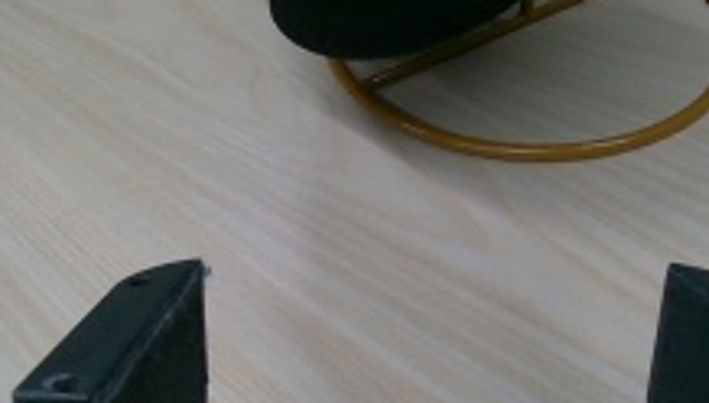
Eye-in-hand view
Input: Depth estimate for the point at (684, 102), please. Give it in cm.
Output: approximately 24.7 cm
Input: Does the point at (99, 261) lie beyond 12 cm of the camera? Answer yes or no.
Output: yes
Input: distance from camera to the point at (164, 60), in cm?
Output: approximately 29.0 cm
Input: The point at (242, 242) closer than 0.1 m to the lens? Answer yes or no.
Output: no
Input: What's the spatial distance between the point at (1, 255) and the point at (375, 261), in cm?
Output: approximately 11.9 cm
